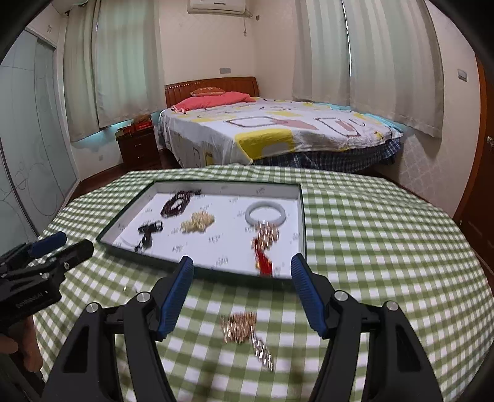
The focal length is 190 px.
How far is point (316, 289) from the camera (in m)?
0.08
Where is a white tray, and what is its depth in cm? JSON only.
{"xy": [223, 249], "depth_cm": 27.2}
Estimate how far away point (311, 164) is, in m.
0.68
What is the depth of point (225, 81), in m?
2.21
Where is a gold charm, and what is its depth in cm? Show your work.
Position in the image: (201, 221)
Endpoints: (182, 222), (213, 221)
Apparent size = sqrt((213 - 182)**2 + (222 - 221)**2) = 31 px
Physical size ~ 5.3 cm
Distance from the camera = focal length * physical size / apparent size = 190 * 5.3 / 31 = 32.5 cm
